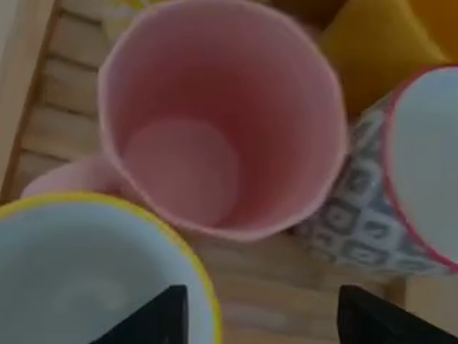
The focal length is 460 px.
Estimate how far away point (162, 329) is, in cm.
8.1
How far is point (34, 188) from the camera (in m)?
0.156
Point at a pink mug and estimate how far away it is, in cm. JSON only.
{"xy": [223, 123], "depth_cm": 23.5}
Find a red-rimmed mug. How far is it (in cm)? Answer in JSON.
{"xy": [440, 207], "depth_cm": 17.0}
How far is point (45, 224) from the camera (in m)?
0.129
